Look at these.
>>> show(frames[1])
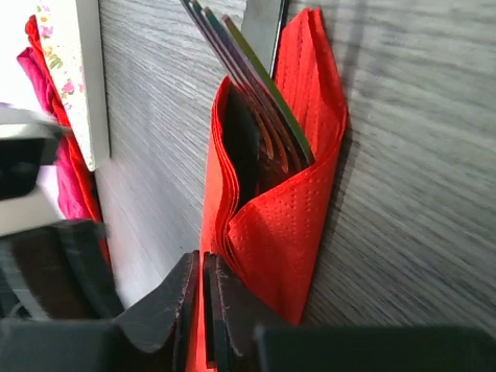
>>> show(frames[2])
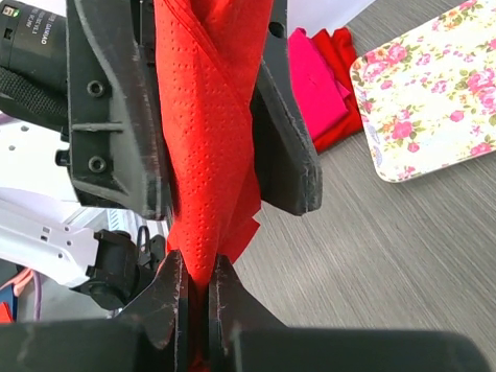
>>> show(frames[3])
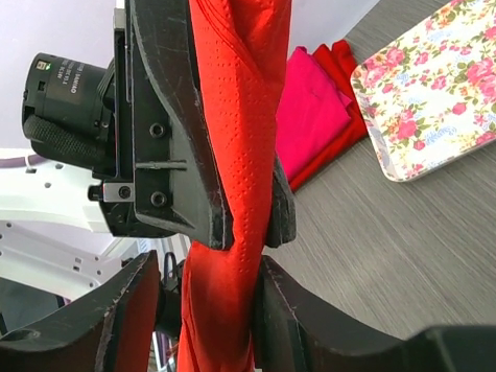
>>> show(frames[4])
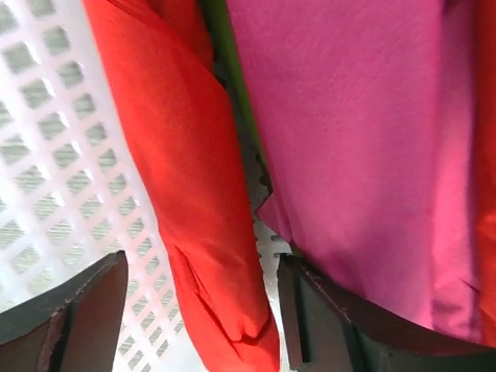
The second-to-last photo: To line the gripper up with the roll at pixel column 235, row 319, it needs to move 1 cm right.
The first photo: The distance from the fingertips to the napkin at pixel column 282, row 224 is 5 cm.
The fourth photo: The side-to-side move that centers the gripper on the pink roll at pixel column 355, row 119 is 4 cm right.
